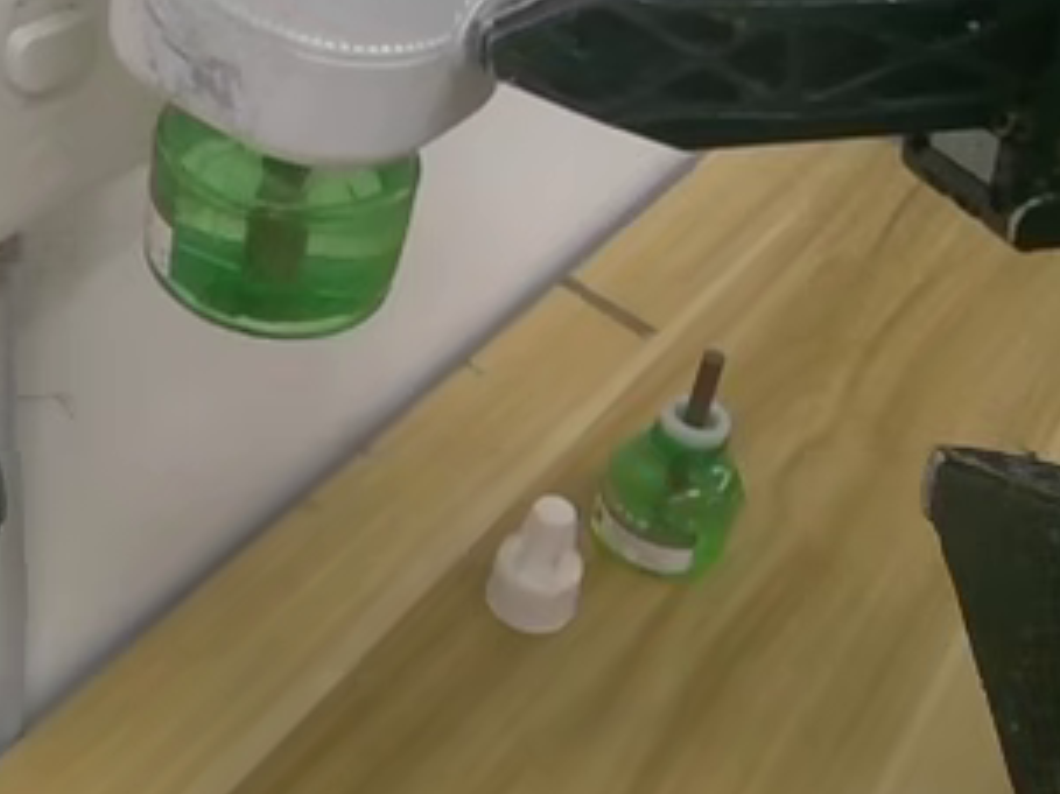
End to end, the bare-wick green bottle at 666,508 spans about 7.0 cm.
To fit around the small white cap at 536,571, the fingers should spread 2.6 cm.
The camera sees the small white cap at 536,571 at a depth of 41.0 cm.
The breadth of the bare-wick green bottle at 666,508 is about 3.8 cm.
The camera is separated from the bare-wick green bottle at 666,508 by 43.1 cm.
